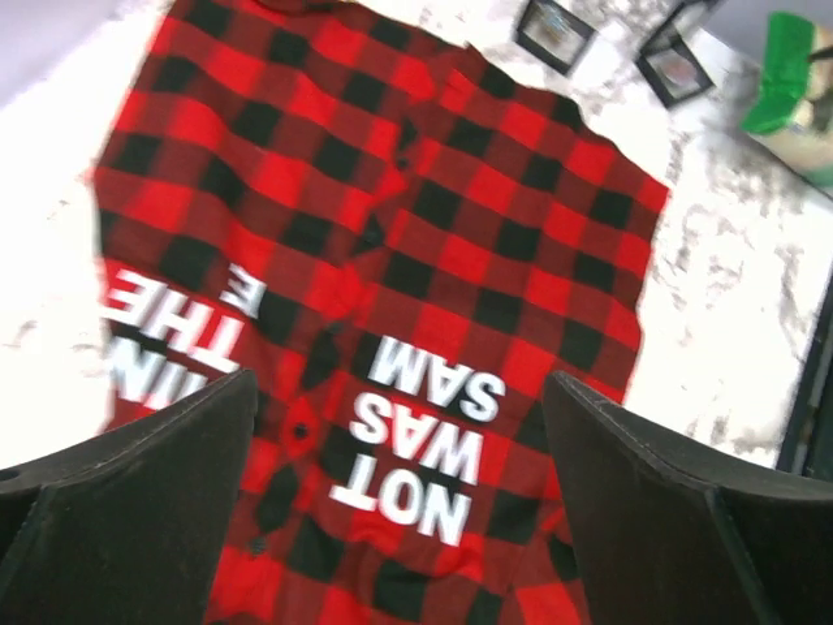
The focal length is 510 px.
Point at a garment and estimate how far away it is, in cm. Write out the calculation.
Location: (366, 220)
Edge pixels: (108, 312), (634, 312)
Span in pixels = 634 - 108 = 526 px
True span ~ 41.4 cm
Depth = focal length * true span / span in pixels = 510 * 41.4 / 526 = 40.1 cm
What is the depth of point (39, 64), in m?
0.398
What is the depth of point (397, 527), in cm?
36.3
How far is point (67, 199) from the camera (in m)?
0.385
